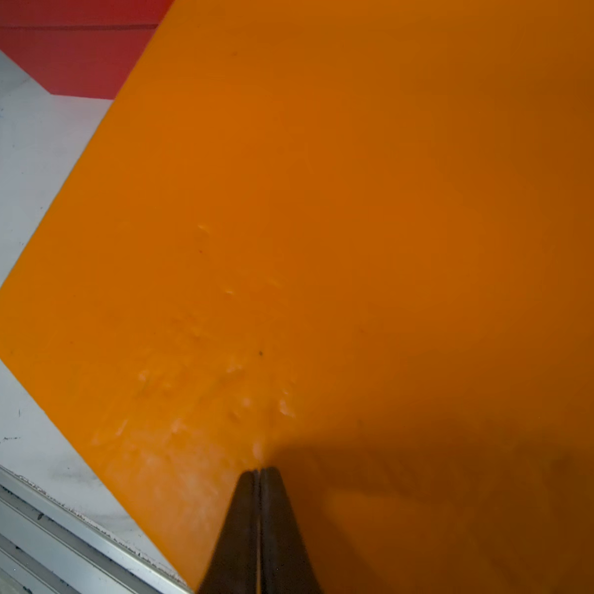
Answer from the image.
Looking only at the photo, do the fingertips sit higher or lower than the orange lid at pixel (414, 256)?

lower

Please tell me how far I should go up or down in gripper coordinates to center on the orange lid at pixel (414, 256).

up 2.2 inches

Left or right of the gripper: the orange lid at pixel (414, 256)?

right

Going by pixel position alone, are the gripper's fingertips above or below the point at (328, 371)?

below

